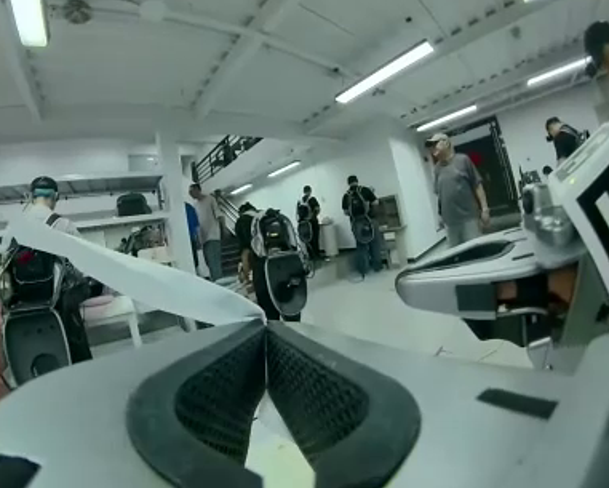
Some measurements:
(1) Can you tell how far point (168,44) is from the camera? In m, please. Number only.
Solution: 1.42
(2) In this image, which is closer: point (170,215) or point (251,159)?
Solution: point (170,215)
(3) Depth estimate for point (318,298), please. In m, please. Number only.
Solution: 3.59
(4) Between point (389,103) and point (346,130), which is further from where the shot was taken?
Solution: point (346,130)
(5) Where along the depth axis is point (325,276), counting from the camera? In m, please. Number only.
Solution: 4.36
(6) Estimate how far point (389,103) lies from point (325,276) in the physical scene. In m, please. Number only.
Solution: 3.23
